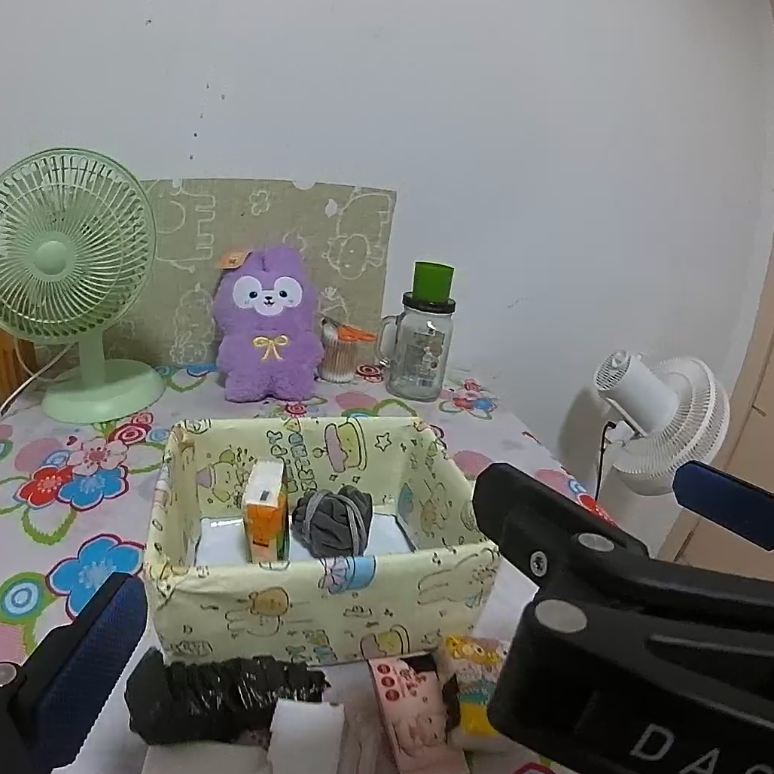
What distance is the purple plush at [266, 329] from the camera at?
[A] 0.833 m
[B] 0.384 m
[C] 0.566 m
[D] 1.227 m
C
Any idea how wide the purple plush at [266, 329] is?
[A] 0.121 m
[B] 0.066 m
A
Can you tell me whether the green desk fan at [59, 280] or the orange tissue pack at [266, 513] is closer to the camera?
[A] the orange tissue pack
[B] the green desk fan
A
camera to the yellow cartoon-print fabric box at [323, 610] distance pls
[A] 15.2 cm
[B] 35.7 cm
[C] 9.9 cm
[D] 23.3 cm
D
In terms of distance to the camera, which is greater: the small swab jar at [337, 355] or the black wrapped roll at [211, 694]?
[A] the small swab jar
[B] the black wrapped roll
A
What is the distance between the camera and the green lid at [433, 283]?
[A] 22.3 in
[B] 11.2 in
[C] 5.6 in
A
